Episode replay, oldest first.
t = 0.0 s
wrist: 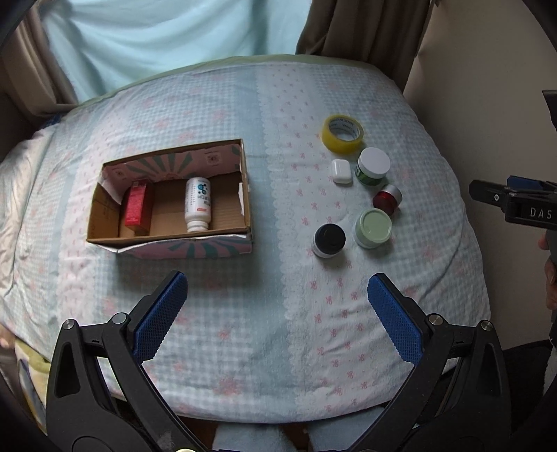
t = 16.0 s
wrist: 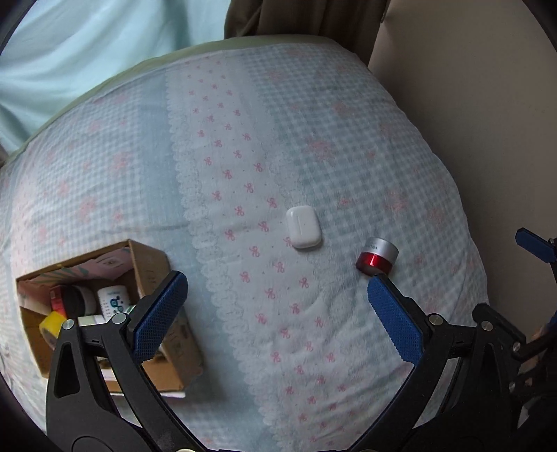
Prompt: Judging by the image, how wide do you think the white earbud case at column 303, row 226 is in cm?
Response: Somewhere near 4.5 centimetres.

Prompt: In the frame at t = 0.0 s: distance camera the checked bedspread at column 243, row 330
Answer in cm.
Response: Its depth is about 31.9 centimetres.

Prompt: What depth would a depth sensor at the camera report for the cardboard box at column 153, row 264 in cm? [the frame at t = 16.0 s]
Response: It's 21.6 centimetres away.

